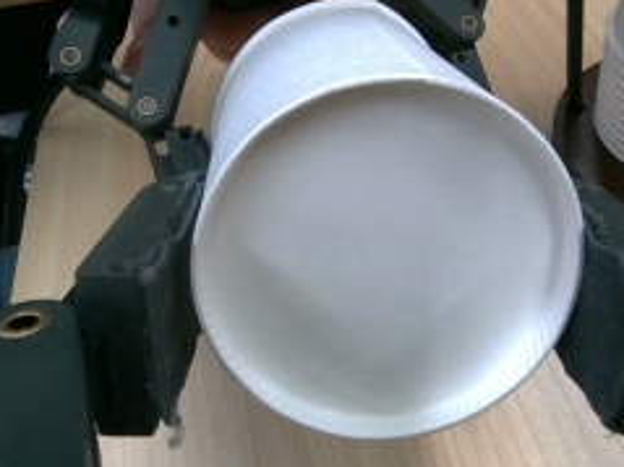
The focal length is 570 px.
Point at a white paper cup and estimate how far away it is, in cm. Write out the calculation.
Location: (387, 230)
Endpoints: (243, 385), (484, 93)
Apparent size = sqrt((484 - 243)^2 + (385 - 93)^2) = 379 px
True size ≈ 5.2 cm
Distance from the camera = focal length * true size / apparent size = 570 * 5.2 / 379 = 7.8 cm
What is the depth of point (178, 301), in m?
0.079
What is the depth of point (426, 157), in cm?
7.8
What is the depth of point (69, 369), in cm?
6.0
